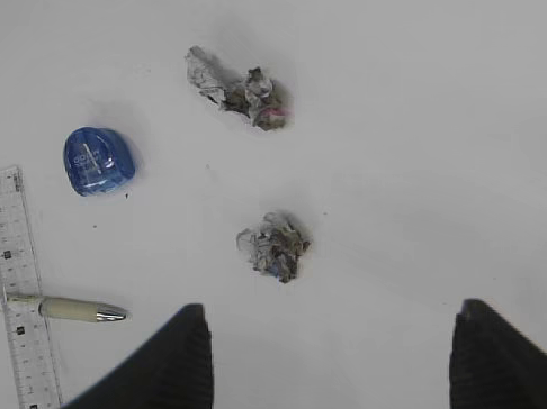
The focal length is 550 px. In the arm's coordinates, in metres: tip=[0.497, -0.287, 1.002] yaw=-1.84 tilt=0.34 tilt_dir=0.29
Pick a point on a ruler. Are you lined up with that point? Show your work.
Ruler: pixel (17, 267)
Where the gripper would land: (386, 195)
Error right in the picture ≈ -0.242 m
Error up in the picture ≈ -0.052 m
Picture right, in the arm's axes = (cos(yaw), sin(yaw)) = (cos(-1.84), sin(-1.84)) = (-0.266, -0.964)
Picture up, in the arm's axes = (-sin(yaw), cos(yaw)) = (0.964, -0.266)
Move = error right × picture right + error up × picture up = -0.242 × (-0.266, -0.964) + (-0.052) × (0.964, -0.266) = (0.014, 0.247) m
Target = tip + move = (0.497, -0.287) + (0.014, 0.247) = (0.511, -0.040) m
Length of the move = √(0.014² + 0.247²) = 0.247 m
Lined up (within 0.02 m)? 0.247 ≥ 0.02, so no
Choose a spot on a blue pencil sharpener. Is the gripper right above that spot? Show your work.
Blue pencil sharpener: pixel (97, 155)
Where the gripper would land: (386, 195)
Error right in the picture ≈ -0.175 m
Error up in the picture ≈ 0.023 m
Picture right, in the arm's axes = (cos(yaw), sin(yaw)) = (cos(-1.84), sin(-1.84)) = (-0.266, -0.964)
Picture up, in the arm's axes = (-sin(yaw), cos(yaw)) = (0.964, -0.266)
Move = error right × picture right + error up × picture up = -0.175 × (-0.266, -0.964) + 0.023 × (0.964, -0.266) = (0.069, 0.163) m
Target = tip + move = (0.497, -0.287) + (0.069, 0.163) = (0.566, -0.124) m
Length of the move = √(0.069² + 0.163²) = 0.177 m
Lined up (within 0.02 m)? 0.177 ≥ 0.02, so no
